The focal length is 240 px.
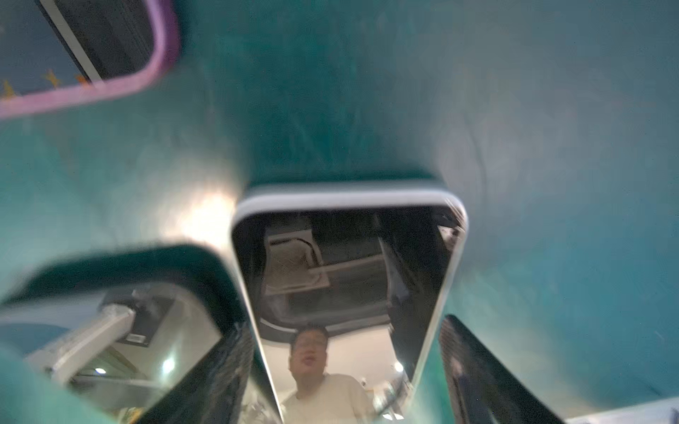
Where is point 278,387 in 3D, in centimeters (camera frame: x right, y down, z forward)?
(-2.9, 8.3, 11.0)

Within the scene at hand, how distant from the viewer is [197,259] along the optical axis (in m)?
0.08

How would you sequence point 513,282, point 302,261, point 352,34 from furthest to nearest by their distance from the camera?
1. point 513,282
2. point 302,261
3. point 352,34

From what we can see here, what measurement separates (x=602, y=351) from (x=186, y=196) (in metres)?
0.23

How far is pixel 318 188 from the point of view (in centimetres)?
7.3

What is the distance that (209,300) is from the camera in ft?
0.29

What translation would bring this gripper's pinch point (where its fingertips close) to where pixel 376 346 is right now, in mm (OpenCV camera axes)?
(16, 11, 8)

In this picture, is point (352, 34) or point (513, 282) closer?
point (352, 34)

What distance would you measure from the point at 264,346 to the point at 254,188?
6.3 centimetres

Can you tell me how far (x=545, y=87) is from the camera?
6.6cm

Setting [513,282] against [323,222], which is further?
[513,282]

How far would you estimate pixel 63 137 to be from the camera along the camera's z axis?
0.199ft

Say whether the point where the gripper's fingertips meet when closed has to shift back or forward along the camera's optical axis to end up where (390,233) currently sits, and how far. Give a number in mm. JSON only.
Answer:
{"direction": "back", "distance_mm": 18}

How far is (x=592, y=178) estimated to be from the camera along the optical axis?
0.08 m

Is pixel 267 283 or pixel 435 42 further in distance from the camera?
pixel 267 283

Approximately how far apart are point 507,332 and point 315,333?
10.2 centimetres

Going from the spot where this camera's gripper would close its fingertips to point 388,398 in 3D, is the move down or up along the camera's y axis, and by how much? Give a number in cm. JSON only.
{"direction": "down", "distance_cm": 5.0}

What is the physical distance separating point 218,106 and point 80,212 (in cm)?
5.4

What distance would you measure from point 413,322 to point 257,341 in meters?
0.06

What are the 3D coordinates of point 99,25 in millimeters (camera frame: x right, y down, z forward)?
(-50, -33, 49)

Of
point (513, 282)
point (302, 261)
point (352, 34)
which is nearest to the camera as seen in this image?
point (352, 34)

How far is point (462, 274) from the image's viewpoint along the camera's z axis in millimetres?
99

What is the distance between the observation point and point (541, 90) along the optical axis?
0.07 meters

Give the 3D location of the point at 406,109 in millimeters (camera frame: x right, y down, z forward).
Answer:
(18, -22, 66)

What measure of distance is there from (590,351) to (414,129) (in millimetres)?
181

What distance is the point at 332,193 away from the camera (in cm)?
7.2

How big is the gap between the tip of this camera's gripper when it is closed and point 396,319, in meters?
0.02
